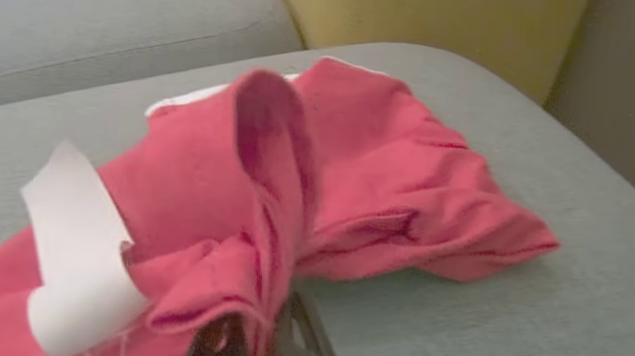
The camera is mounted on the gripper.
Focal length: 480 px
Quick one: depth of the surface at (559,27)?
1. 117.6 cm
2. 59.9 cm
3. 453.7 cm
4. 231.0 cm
2.

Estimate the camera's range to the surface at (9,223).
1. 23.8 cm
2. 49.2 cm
1.

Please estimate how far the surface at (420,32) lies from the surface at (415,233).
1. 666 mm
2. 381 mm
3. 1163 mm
2.

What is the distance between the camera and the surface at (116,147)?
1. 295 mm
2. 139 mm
1.

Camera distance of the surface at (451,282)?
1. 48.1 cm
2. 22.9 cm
2.

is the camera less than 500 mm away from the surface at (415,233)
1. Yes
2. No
1.

